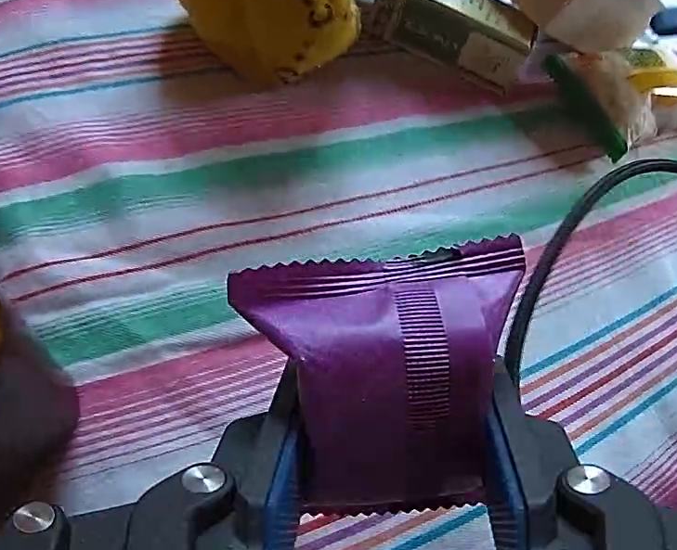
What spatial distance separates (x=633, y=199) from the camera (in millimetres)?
229

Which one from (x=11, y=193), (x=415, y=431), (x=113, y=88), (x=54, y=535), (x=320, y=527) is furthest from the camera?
(x=113, y=88)

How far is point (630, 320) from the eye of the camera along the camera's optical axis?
0.641 feet

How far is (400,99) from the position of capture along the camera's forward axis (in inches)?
8.92

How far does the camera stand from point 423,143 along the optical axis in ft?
0.71

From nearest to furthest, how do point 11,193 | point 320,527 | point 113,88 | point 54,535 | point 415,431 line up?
1. point 54,535
2. point 415,431
3. point 320,527
4. point 11,193
5. point 113,88

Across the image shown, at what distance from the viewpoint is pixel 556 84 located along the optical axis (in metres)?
0.25

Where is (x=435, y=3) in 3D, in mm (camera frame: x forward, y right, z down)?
(219, 39, -114)

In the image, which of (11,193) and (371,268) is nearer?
(371,268)

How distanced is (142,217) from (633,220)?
0.20 meters

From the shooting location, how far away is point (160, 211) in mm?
176

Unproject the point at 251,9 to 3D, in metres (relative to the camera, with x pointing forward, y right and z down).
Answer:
(0.183, -0.032, -0.091)

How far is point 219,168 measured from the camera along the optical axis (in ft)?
0.62

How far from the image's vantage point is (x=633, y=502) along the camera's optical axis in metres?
0.07

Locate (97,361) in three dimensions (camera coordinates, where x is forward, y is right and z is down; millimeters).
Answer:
(150, -68, 25)

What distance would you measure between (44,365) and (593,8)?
0.24m

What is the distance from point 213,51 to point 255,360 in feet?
0.42

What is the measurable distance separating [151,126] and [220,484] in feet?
0.48

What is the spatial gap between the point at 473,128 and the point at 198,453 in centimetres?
16.6

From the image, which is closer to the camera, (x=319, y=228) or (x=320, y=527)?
(x=320, y=527)

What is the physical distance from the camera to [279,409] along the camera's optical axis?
0.10 m

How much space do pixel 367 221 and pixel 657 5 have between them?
0.18 m
